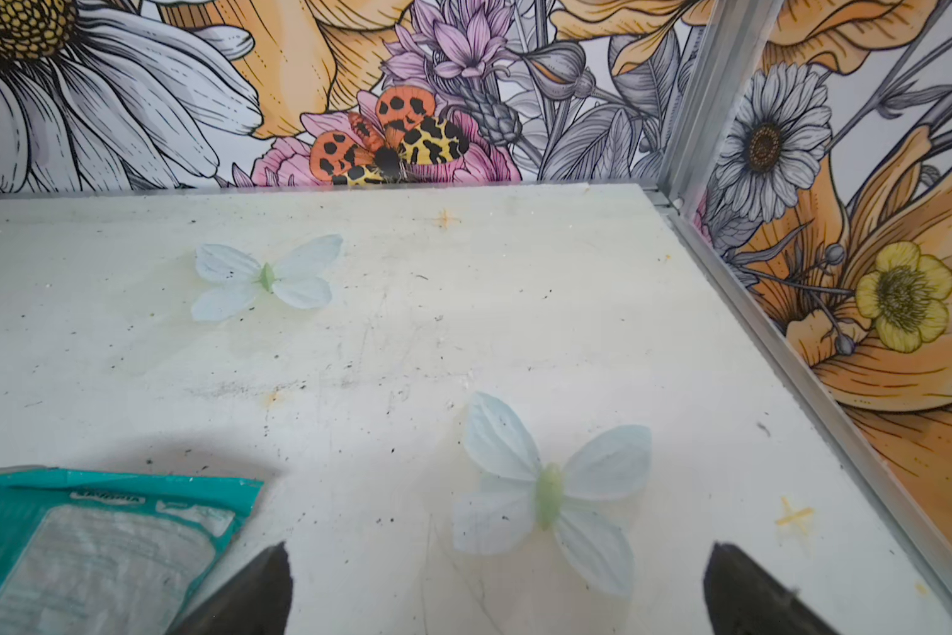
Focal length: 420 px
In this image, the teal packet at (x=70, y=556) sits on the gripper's left.
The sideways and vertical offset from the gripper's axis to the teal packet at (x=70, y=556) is 134 millimetres left and 32 millimetres down.
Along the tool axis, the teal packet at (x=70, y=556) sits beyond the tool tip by 28 millimetres.
